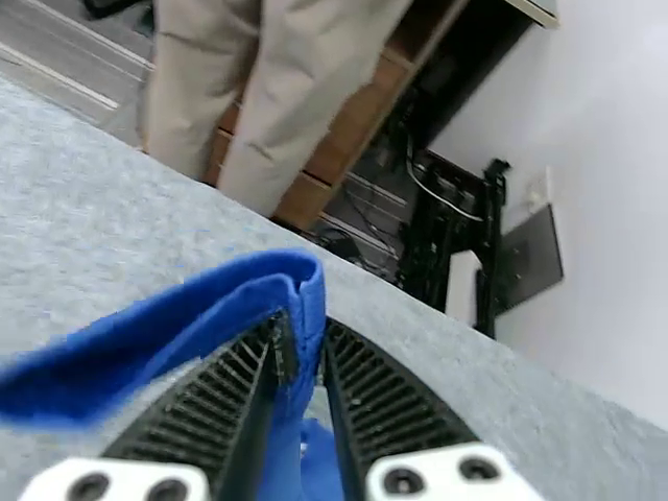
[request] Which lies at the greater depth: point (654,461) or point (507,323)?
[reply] point (507,323)
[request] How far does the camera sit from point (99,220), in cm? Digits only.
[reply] 38.7
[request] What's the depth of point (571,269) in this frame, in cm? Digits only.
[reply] 92.5
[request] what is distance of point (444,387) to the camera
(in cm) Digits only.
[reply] 39.3
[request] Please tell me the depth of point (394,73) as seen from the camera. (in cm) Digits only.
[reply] 88.3
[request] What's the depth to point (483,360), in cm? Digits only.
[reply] 41.9
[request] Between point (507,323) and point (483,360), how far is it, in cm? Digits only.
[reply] 67.7
